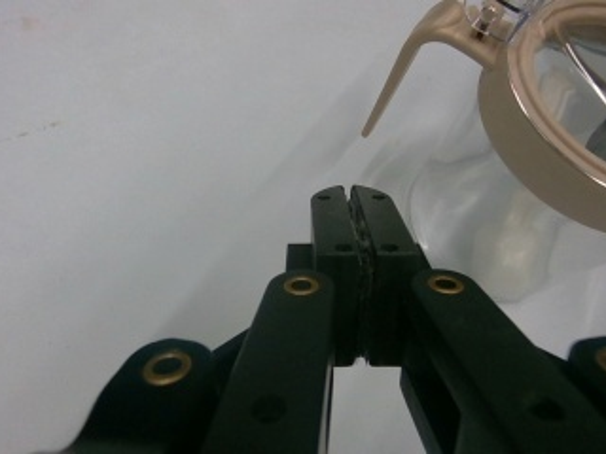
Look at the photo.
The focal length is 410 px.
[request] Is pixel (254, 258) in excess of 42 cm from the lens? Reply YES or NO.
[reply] NO
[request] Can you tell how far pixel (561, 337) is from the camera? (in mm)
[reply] approximately 178 mm
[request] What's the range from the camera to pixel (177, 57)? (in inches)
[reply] approximately 8.8 in
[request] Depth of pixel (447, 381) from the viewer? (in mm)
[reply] approximately 60 mm
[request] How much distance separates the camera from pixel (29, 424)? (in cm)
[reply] approximately 14.6 cm
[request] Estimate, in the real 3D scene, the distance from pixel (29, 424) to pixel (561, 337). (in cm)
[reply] approximately 21.5 cm
